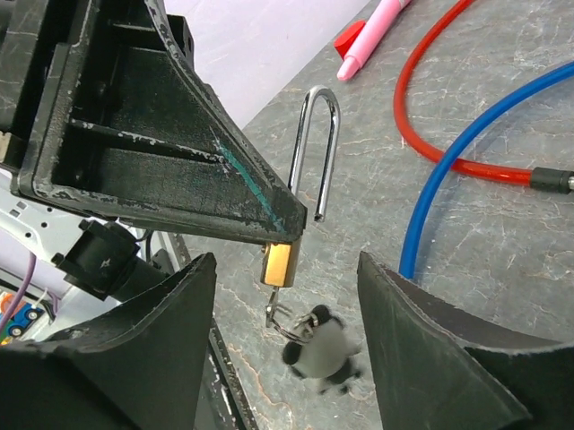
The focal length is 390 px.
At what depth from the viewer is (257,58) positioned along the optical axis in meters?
0.79

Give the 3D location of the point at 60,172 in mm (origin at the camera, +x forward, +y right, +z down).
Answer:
(118, -69, -13)

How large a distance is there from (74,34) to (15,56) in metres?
0.02

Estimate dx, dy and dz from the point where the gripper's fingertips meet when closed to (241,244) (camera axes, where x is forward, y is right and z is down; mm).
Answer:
(361, -59, 21)

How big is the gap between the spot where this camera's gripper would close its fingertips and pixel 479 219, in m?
0.23

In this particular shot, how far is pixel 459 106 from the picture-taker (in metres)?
0.41

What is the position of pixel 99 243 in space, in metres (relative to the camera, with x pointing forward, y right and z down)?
(0.460, -0.223, 0.034)

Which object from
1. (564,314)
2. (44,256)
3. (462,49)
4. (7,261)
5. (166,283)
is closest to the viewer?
(166,283)

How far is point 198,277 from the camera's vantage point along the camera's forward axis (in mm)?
118

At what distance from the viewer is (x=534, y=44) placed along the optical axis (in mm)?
402

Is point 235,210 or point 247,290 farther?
point 247,290

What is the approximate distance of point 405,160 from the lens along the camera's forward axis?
41.5 cm

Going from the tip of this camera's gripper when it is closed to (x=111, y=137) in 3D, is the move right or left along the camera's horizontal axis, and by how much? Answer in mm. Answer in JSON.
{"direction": "left", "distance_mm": 56}

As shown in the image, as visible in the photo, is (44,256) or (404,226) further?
(44,256)

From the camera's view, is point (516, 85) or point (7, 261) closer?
point (516, 85)

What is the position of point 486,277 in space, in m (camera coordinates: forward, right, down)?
(0.283, 0.147, 0.046)

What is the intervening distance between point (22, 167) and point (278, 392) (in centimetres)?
28.7

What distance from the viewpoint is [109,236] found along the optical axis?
0.47m

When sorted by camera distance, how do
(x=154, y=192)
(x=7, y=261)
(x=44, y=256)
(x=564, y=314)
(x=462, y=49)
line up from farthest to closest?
(x=7, y=261)
(x=462, y=49)
(x=44, y=256)
(x=564, y=314)
(x=154, y=192)

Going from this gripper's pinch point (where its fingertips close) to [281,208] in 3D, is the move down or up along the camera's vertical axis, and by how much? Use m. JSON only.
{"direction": "up", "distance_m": 0.020}

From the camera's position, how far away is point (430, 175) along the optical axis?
38.1cm

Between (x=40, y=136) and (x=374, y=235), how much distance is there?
0.31m

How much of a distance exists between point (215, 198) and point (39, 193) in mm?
52

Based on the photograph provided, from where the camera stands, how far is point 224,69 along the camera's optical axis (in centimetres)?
77.3

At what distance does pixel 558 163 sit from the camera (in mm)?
303

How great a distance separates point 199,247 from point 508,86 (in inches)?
17.33

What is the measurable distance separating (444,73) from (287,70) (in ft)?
1.40
